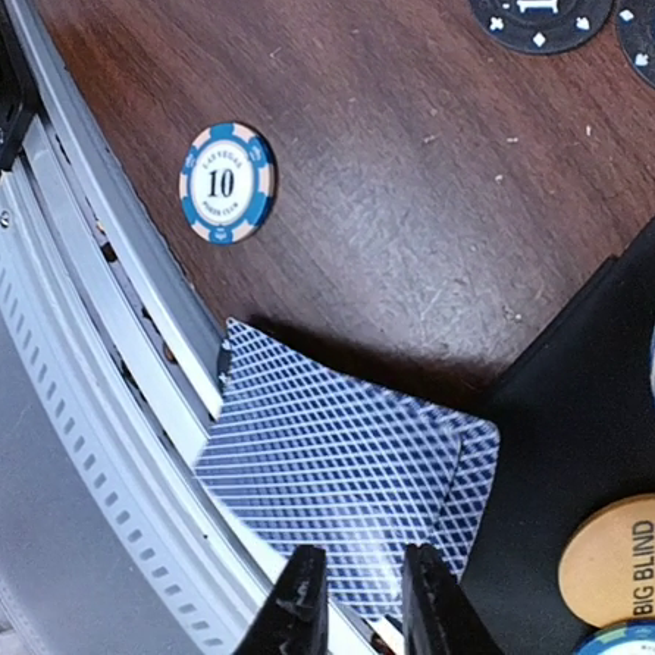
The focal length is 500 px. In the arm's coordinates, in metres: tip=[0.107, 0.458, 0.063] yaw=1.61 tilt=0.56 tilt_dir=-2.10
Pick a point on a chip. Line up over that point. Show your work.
Chip: pixel (541, 2)
Going straight down, the gripper lands at: (406, 518)
Gap right in the picture ≈ 0.029 m
Gap up in the picture ≈ 0.126 m
Picture right, in the arm's axes = (cos(yaw), sin(yaw)) = (cos(1.61), sin(1.61)) = (-0.039, 0.999)
Picture up, in the arm's axes = (-sin(yaw), cos(yaw)) = (-0.999, -0.039)
Move = gap right × picture right + gap up × picture up = 0.029 × (-0.039, 0.999) + 0.126 × (-0.999, -0.039) = (-0.127, 0.024) m
Target = tip + move = (0.107, 0.458) + (-0.127, 0.024) = (-0.020, 0.482) m
Distance to move = √((-0.127)² + 0.024²) = 0.129 m
Lined up before moving (within 0.02 m)? 0.129 ≥ 0.02, so no
